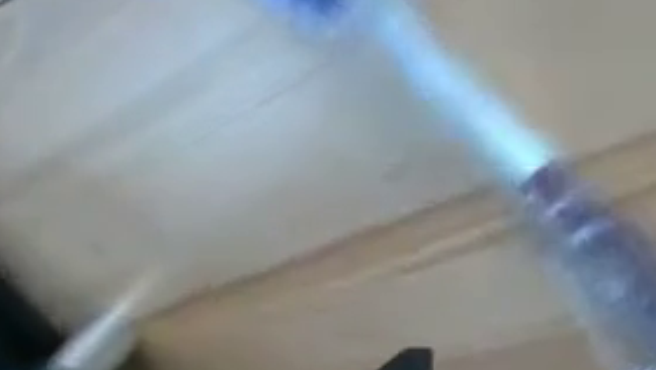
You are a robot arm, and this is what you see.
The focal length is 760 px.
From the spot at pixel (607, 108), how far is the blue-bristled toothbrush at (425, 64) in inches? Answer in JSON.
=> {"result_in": 1.2}
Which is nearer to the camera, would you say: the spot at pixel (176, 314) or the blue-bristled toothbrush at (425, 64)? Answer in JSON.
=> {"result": "blue-bristled toothbrush at (425, 64)"}
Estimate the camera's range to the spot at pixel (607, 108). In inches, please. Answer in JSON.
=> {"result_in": 4.5}
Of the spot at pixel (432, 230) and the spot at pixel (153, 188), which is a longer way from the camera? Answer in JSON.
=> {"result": "spot at pixel (153, 188)"}
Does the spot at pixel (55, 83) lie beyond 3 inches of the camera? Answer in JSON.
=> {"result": true}
